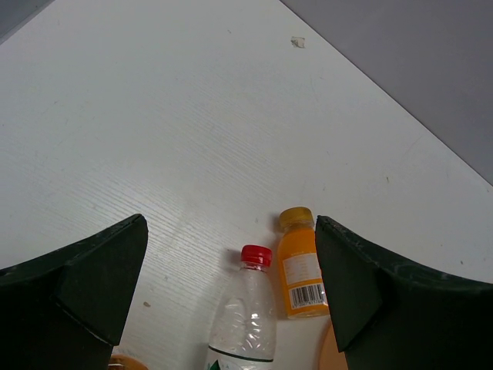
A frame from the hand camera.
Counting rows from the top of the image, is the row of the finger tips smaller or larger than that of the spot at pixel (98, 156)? larger
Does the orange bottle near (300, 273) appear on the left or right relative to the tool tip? right
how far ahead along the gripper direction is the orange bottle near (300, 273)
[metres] 0.050 metres
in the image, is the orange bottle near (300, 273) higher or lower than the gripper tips lower
